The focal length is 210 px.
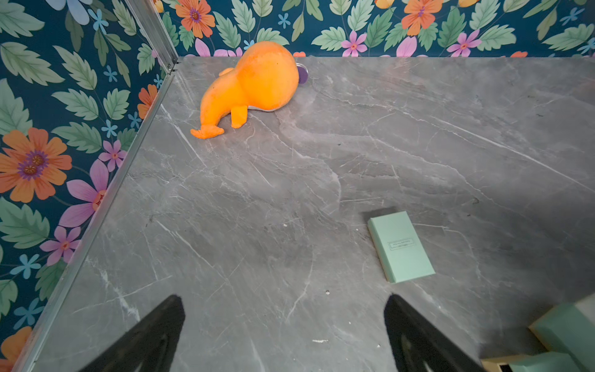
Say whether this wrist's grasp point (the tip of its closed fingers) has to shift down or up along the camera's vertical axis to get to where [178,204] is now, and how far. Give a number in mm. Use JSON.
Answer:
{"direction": "up", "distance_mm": 23}

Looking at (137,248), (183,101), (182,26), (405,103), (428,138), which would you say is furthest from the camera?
(182,26)

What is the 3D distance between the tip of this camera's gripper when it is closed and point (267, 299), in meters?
0.203

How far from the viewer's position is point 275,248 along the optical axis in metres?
0.305

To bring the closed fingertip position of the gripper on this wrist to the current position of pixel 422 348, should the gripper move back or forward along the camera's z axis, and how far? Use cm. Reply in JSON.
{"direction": "back", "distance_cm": 1.8}

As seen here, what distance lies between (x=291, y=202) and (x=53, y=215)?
0.380 metres

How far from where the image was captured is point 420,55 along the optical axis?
1.593ft

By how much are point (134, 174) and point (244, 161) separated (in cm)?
20.2

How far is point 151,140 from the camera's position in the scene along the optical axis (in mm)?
415

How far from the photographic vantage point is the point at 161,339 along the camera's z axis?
0.239ft

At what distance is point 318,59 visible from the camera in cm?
50.2

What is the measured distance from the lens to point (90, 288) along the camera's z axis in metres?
0.294

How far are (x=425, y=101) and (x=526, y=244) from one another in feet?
0.896

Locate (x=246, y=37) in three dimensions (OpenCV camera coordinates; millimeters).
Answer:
(-100, -341, 507)

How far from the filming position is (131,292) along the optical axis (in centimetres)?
28.9

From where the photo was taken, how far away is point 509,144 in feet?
1.183

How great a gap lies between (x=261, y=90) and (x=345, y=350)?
0.379 metres

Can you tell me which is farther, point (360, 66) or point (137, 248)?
point (360, 66)

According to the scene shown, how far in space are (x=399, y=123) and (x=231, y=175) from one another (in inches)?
12.80

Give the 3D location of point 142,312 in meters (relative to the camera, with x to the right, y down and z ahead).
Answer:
(-0.193, 0.156, 0.277)

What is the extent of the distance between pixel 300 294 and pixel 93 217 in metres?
0.405

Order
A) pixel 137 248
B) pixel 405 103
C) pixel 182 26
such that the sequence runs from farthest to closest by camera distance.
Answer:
1. pixel 182 26
2. pixel 405 103
3. pixel 137 248

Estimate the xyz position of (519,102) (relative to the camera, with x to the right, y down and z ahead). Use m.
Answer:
(0.447, -0.152, 0.402)

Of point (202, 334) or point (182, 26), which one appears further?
point (182, 26)

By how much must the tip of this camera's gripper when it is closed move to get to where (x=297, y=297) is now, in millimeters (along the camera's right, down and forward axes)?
(13, 85, 180)

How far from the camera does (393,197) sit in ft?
1.079

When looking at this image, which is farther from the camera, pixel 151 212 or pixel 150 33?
pixel 150 33
